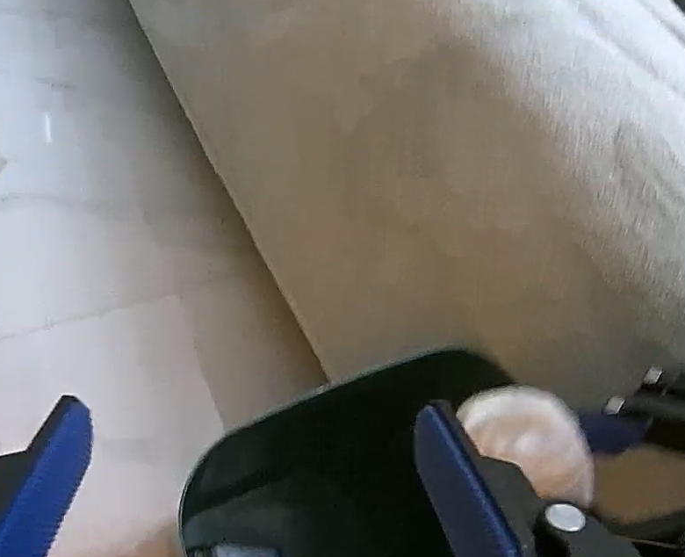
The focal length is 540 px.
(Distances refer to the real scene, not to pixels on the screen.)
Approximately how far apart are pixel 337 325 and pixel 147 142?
40.0 cm

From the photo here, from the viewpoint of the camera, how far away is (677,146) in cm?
26.5

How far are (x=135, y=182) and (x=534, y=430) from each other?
581 mm

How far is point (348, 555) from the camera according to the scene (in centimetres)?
47.4

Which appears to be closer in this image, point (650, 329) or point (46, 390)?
point (650, 329)

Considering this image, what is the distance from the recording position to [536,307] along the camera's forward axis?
0.971 ft

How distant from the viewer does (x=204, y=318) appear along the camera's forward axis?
0.58 m

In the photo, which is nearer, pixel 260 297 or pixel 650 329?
pixel 650 329

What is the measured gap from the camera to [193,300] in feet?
1.92

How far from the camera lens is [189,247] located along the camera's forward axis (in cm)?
61.7

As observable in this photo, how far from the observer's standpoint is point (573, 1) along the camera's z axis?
328 mm

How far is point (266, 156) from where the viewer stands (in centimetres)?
48.7

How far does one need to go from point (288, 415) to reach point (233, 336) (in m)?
0.32

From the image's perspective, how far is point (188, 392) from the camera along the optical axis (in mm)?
532

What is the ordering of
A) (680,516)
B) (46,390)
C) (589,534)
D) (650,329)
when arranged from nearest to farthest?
(589,534)
(680,516)
(650,329)
(46,390)

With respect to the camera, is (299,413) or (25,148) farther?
(25,148)

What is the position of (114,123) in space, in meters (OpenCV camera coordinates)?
(-0.307, -0.214, 0.671)

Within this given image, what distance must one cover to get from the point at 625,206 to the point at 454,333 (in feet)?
0.46

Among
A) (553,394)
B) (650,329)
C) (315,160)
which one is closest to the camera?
(650,329)

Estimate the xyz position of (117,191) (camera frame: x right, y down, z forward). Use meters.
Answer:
(-0.275, -0.108, 0.618)

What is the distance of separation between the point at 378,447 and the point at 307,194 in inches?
8.79

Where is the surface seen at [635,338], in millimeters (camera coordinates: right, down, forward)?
(154, 31, 251)

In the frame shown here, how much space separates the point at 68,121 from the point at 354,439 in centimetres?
55.4
